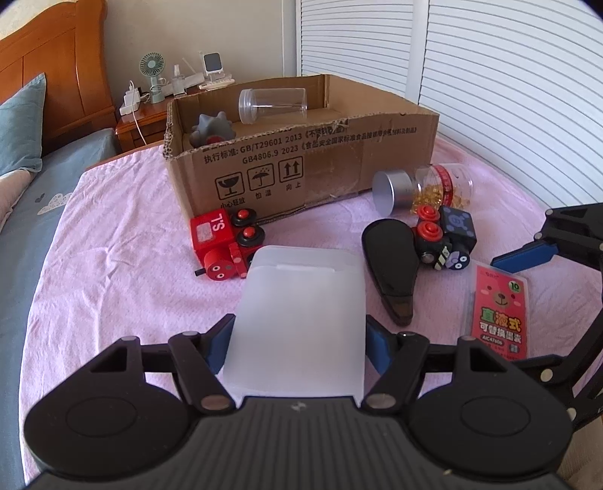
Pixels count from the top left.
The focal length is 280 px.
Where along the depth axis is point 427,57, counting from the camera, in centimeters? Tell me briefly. 49.7 centimetres.
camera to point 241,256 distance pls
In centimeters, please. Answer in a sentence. The depth is 17.7 centimetres.
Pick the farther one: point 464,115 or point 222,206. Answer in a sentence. Point 464,115 is farther.
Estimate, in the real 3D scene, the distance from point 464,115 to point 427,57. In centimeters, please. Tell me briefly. Straight line: 17.4 centimetres.
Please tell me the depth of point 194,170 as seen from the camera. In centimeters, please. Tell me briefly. About 17.5 centimetres.
